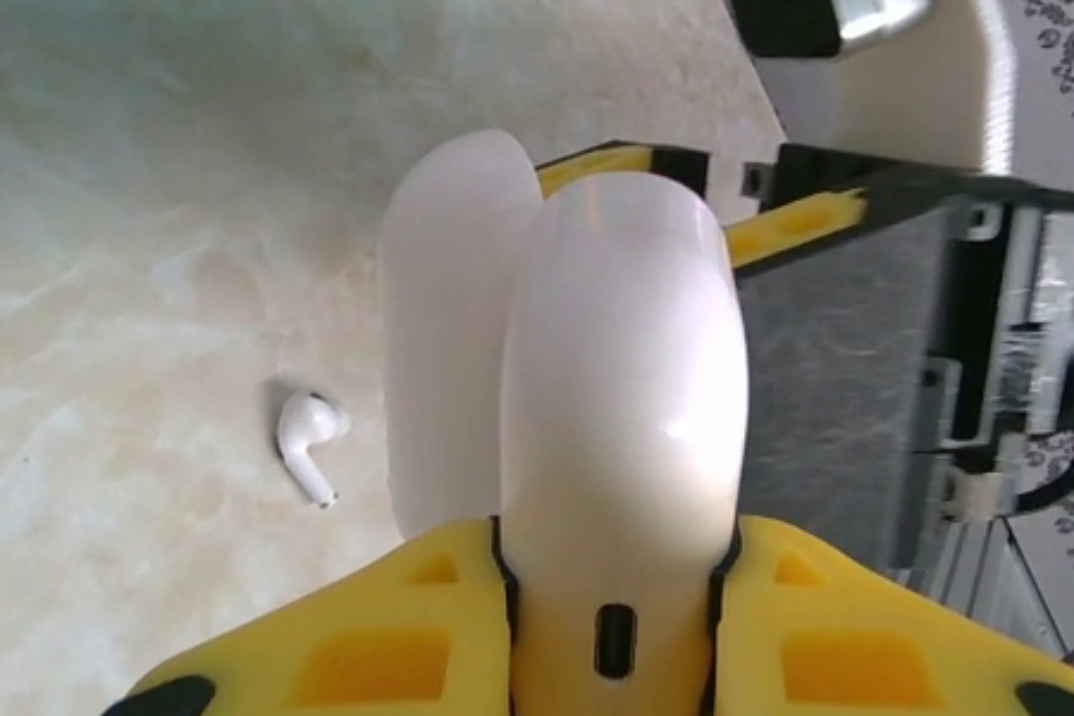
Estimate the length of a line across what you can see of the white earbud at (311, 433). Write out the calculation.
True size ≈ 2.6 cm
Edges: (301, 485), (319, 394)
Size in the image = √((319 − 301)² + (485 − 394)²) = 93 px
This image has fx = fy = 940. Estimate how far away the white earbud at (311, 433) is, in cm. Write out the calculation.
Depth = focal length × true size ÷ size in the image = 940 × 2.6 ÷ 93 = 26.3 cm
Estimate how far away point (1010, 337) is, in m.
0.153
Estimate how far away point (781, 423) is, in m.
0.129
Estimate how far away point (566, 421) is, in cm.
7.3
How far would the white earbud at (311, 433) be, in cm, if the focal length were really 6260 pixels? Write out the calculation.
Depth = focal length × true size ÷ size in the image = 6260 × 2.6 ÷ 93 = 175.0 cm
